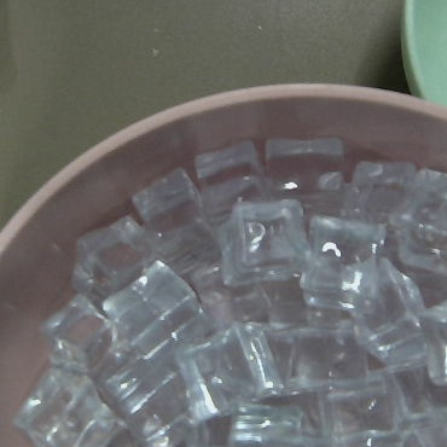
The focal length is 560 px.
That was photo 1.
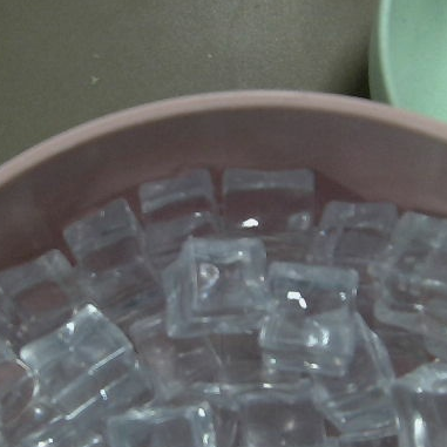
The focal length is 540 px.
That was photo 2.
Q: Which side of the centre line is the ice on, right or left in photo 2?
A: Right
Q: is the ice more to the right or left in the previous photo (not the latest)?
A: Right
